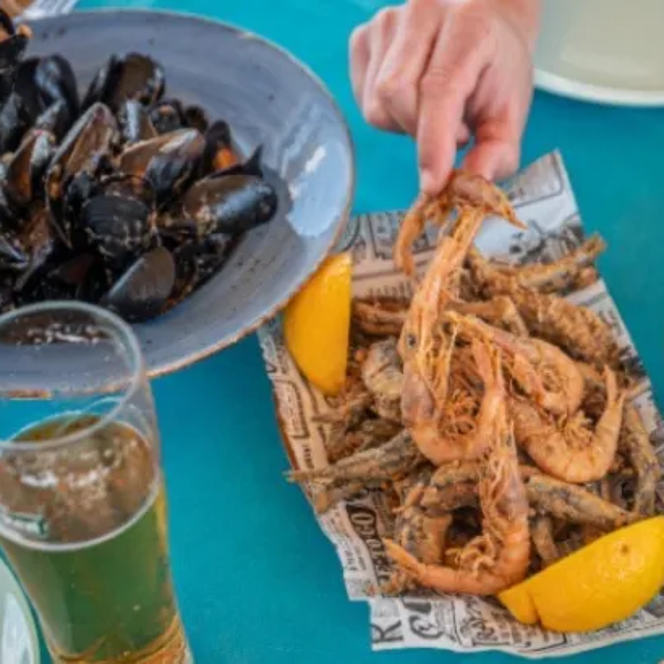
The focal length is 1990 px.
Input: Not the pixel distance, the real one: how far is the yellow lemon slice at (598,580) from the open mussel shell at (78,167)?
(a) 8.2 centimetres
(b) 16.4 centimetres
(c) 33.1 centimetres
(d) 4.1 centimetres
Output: c
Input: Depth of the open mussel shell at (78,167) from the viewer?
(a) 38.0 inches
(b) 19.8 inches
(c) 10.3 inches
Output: a
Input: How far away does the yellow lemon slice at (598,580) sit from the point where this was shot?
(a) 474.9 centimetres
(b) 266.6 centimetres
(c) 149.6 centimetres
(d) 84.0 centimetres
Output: d
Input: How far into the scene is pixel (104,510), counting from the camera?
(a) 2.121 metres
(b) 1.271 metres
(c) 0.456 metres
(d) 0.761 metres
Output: d
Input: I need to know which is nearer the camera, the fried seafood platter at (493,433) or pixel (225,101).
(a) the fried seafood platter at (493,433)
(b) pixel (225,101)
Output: a
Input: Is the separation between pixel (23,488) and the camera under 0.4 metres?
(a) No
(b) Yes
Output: a
